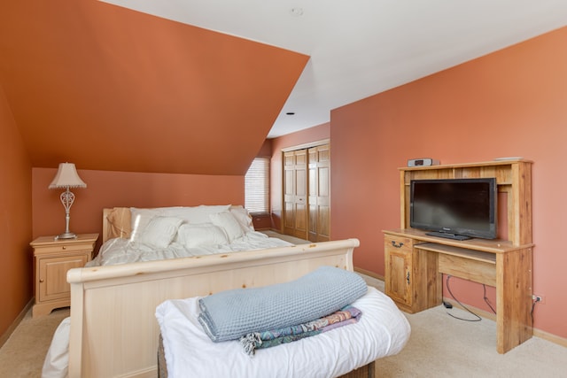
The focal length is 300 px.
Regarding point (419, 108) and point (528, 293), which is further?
point (419, 108)

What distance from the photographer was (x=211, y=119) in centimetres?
339

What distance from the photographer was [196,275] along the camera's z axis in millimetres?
1724

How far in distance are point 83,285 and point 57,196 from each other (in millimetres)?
2556

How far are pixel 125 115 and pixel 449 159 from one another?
3.37m

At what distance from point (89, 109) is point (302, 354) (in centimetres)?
293

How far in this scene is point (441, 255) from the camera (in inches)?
123

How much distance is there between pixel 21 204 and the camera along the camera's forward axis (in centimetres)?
288

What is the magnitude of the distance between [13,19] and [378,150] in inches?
144

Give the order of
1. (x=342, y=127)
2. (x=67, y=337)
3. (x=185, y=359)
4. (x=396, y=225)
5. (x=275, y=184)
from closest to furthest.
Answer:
(x=185, y=359)
(x=67, y=337)
(x=396, y=225)
(x=342, y=127)
(x=275, y=184)

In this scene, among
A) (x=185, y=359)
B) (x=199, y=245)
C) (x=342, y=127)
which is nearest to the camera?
(x=185, y=359)

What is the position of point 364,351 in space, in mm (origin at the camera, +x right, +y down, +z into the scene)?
(361, 727, 1325)

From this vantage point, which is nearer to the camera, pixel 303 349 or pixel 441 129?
pixel 303 349

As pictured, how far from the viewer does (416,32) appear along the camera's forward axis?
2.38 metres

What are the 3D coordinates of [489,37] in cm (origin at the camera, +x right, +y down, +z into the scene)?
(171, -126, 247)

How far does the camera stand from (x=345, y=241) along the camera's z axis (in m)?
2.16

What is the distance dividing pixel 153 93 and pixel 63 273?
195 cm

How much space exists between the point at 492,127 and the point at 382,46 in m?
1.28

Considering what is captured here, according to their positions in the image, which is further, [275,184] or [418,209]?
[275,184]

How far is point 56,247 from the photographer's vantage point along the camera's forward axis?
2861 millimetres

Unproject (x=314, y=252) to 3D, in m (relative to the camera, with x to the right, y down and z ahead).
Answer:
(0.21, 0.44, 2.05)

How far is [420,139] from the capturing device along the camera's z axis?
11.1 feet

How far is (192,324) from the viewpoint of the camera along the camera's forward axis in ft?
4.25
